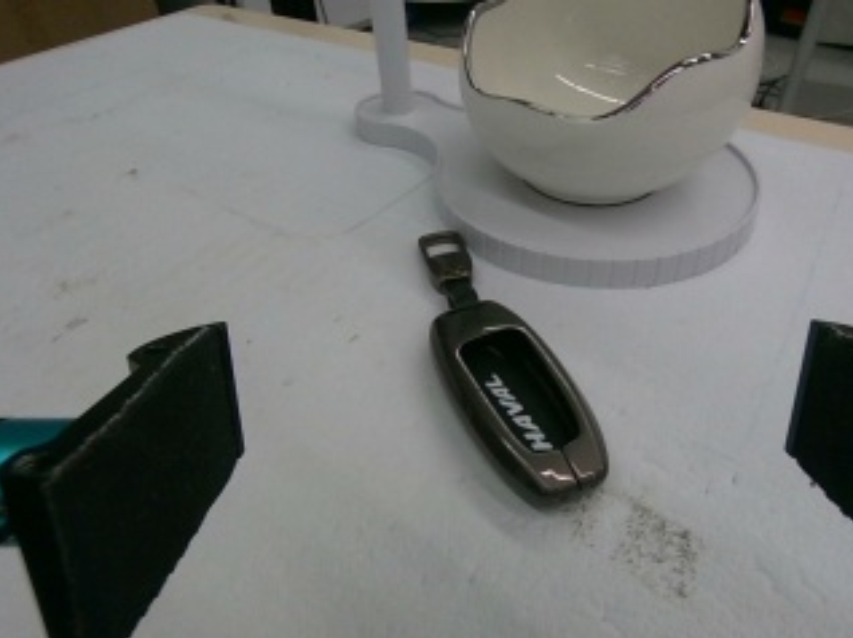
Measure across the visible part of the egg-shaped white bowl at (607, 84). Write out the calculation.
Actual size ≈ 12.1 cm
Edges: (465, 101), (749, 101)
Apparent size = 749 − 465 = 284 px
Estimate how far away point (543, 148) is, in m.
0.249
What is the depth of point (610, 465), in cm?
19.2
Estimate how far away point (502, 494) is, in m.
0.183
